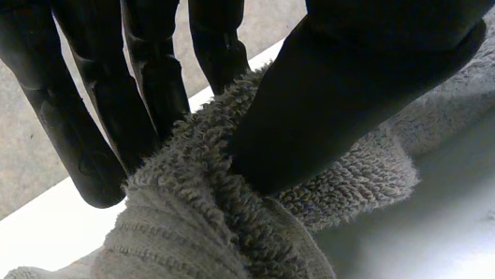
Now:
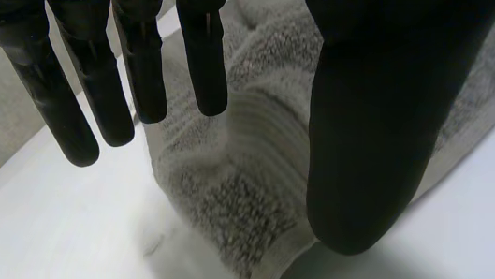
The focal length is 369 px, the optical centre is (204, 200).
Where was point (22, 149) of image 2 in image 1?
out of view
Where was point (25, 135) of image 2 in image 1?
out of view
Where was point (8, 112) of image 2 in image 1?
out of view
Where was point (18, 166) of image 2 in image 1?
out of view
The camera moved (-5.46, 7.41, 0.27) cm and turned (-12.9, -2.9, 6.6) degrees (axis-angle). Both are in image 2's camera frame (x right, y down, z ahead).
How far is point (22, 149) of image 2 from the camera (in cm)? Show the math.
Same point in image 1: out of view, so can't triangulate
Depth by eye ~ 68.3 cm
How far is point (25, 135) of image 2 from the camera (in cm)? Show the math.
Same point in image 1: out of view, so can't triangulate
Depth by eye ~ 70.2 cm
